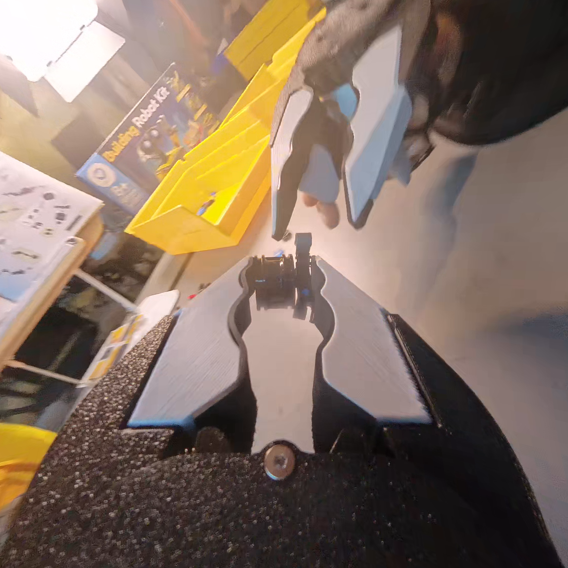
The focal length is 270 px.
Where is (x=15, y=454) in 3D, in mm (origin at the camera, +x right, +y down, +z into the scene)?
(-356, 226, 365)

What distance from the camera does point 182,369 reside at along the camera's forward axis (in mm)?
75

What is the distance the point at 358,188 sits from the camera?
125mm

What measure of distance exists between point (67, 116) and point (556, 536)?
84.5 centimetres

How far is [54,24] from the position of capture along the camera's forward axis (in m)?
0.530

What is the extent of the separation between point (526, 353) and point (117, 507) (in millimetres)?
177

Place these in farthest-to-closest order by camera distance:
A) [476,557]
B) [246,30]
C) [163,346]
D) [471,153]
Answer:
[246,30] → [471,153] → [163,346] → [476,557]

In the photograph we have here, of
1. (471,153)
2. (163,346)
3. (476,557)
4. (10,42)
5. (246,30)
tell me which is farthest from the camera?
(246,30)

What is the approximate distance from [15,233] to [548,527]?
564mm

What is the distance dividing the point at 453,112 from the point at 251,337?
0.287 m

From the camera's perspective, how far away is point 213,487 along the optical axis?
0.048m

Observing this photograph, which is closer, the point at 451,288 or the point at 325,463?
the point at 325,463

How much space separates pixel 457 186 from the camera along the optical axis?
223 mm

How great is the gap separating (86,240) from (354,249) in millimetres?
402

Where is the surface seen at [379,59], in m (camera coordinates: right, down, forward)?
(0.048, -0.112, 0.137)

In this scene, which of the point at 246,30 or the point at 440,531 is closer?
the point at 440,531

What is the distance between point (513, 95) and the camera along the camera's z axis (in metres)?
0.213

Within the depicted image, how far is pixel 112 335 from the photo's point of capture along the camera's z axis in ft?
1.966

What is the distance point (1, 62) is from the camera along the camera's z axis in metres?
0.482

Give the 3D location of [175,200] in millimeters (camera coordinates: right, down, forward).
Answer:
(-246, -190, 631)

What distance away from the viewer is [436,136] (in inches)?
10.80

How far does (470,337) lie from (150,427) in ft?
0.554

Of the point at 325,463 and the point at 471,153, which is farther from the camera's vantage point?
the point at 471,153
